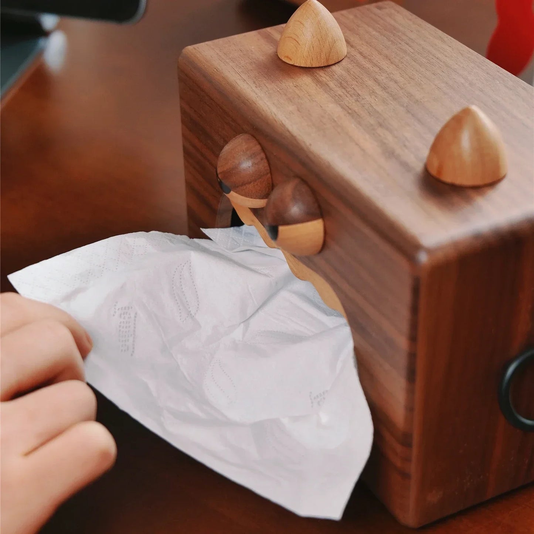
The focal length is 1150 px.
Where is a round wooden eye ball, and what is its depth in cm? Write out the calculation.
Location: (295, 218)
Opposite edges: (283, 182), (306, 255)
Size in the image = √((306 − 283)² + (255 − 182)²) = 77 px
Real size ≈ 2.7 cm
Depth = focal length × real size / size in the image = 1150 × 2.7 / 77 = 40.3 cm
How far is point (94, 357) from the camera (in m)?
0.451
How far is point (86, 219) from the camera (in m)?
0.564
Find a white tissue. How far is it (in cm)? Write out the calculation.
Location: (220, 357)
Opposite edges: (73, 250), (364, 464)
Size in the image = √((364 − 73)² + (464 − 250)²) = 361 px
Real size ≈ 14.1 cm
Depth = focal length × real size / size in the image = 1150 × 14.1 / 361 = 44.9 cm
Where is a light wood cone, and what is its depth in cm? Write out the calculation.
Location: (468, 150)
Opposite edges: (445, 182), (489, 119)
Size in the image = √((489 − 445)² + (182 − 119)²) = 77 px
Real size ≈ 2.5 cm
Depth = focal length × real size / size in the image = 1150 × 2.5 / 77 = 37.3 cm
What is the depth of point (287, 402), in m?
0.428
